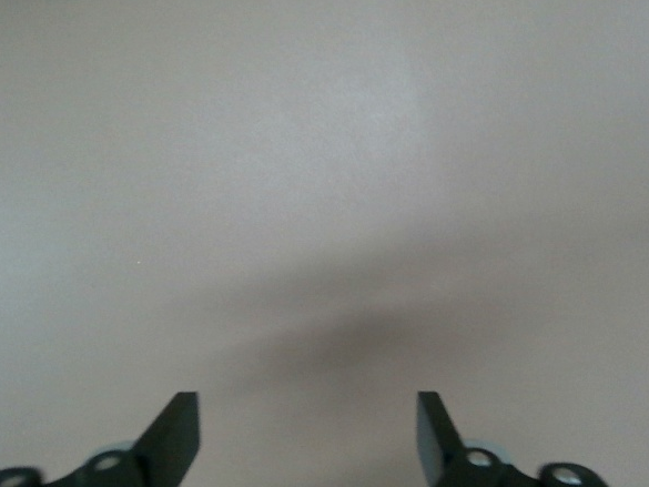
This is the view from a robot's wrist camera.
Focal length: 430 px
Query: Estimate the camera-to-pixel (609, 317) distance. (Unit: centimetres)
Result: 35.3
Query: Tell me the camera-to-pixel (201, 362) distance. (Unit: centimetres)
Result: 37.5
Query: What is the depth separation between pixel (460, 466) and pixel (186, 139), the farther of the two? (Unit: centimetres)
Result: 25.0
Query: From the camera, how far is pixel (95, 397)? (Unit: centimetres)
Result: 38.4
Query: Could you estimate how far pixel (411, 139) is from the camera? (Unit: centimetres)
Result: 34.5
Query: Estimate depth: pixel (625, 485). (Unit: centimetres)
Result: 36.7
